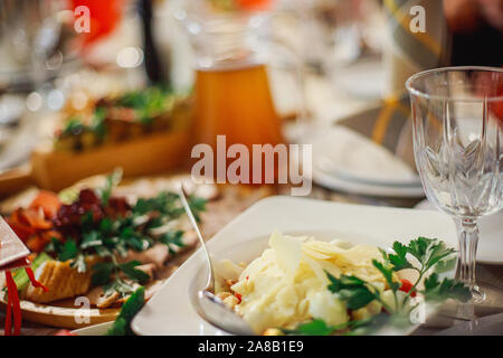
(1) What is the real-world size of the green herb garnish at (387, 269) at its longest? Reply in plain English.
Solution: Around 12.4 cm long.
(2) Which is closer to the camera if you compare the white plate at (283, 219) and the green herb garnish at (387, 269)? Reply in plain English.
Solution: The green herb garnish is closer to the camera.
